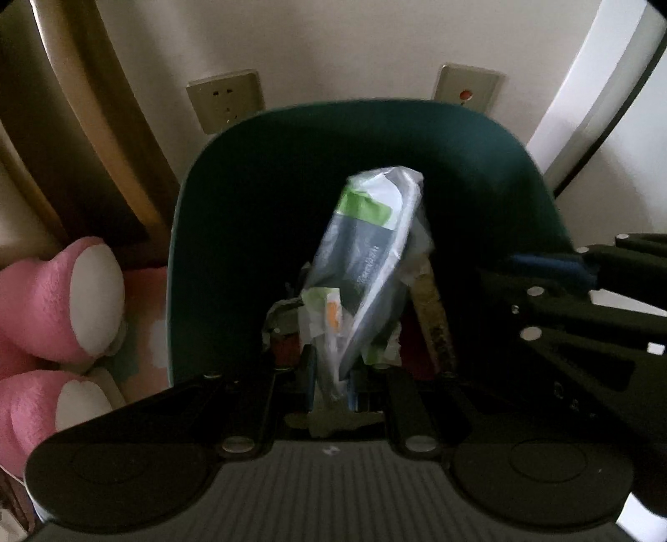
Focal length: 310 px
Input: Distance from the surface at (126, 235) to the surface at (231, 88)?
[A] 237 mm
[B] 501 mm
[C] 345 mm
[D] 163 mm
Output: A
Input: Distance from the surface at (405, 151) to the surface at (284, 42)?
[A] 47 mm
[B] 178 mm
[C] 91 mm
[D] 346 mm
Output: B
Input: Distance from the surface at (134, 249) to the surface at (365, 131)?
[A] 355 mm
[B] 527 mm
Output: A
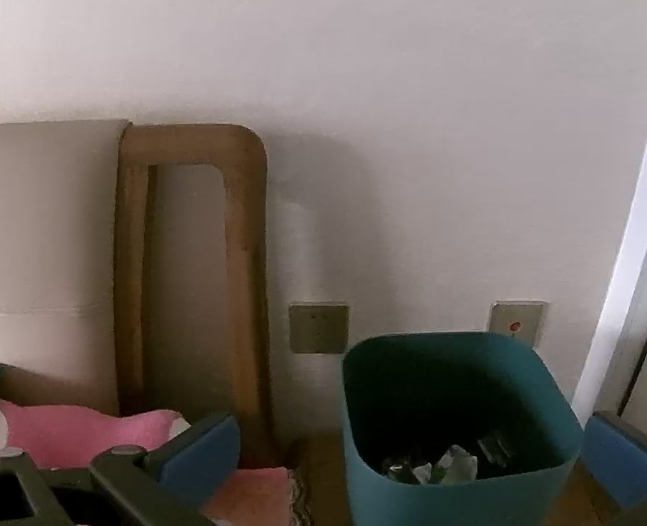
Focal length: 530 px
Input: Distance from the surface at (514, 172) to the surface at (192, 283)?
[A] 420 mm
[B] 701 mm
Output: A
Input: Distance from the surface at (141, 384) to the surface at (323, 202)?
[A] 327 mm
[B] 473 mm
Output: A
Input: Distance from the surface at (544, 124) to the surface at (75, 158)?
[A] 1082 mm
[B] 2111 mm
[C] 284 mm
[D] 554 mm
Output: D
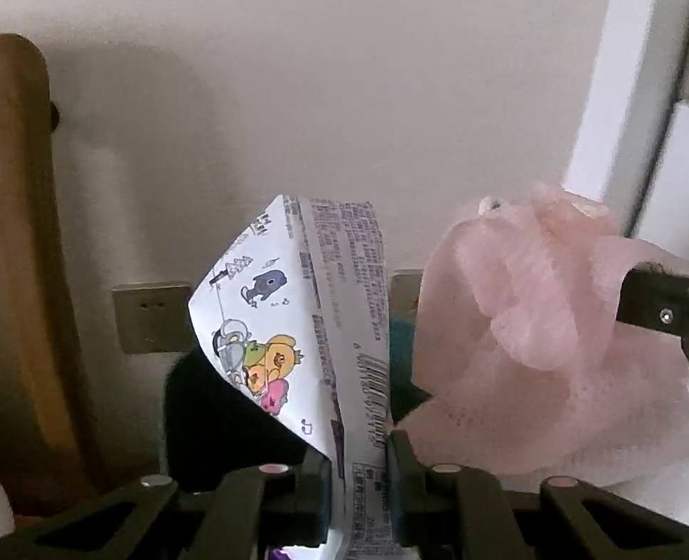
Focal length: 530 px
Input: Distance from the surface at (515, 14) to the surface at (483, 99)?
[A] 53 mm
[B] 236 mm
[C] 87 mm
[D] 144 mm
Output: C
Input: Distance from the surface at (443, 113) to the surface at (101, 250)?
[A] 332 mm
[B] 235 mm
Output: A
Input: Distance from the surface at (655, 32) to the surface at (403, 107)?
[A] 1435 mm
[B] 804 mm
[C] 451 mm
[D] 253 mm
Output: D
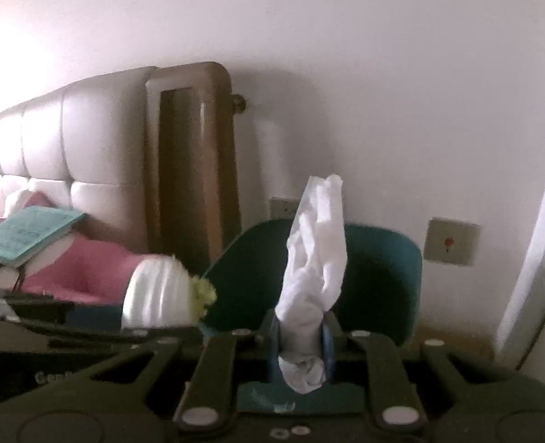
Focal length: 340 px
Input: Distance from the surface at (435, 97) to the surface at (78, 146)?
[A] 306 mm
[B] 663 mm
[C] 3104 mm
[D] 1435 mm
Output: B
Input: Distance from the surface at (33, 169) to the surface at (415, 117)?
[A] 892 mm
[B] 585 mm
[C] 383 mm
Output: A
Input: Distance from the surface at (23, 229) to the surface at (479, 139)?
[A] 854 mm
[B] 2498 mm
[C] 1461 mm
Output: A
